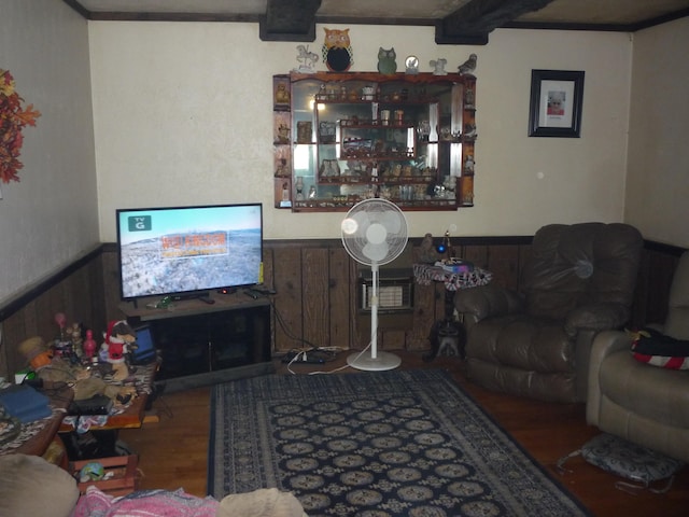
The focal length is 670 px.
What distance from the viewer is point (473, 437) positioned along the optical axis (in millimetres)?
3559

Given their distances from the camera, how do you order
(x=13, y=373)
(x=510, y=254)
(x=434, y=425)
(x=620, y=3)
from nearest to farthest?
(x=13, y=373)
(x=434, y=425)
(x=620, y=3)
(x=510, y=254)

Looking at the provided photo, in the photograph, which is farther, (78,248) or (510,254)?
(510,254)

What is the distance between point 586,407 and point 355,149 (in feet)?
7.82

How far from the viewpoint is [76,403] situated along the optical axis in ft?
9.37

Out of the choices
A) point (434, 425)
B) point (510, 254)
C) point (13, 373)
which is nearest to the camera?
point (13, 373)

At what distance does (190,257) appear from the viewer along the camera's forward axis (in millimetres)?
4367

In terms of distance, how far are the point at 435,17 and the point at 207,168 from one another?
1984 millimetres

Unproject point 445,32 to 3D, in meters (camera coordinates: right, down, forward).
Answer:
(0.74, -1.65, 4.90)

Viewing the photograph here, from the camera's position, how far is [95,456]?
300 centimetres

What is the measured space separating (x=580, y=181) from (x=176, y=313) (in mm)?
3262

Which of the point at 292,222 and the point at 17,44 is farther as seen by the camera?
the point at 292,222

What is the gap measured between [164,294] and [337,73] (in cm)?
199

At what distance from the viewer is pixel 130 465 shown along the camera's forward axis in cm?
291

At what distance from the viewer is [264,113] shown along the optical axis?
4.86 metres

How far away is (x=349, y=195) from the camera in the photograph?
4.98 metres

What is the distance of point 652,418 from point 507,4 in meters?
2.41

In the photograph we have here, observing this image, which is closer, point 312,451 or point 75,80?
point 312,451

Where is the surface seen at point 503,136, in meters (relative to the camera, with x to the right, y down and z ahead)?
(1.22, -0.94, 5.14)

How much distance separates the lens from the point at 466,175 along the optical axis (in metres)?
5.09

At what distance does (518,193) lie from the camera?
522 cm

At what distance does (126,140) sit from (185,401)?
6.21 ft

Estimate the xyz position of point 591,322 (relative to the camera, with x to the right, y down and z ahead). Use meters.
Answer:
(1.41, 0.36, 3.81)
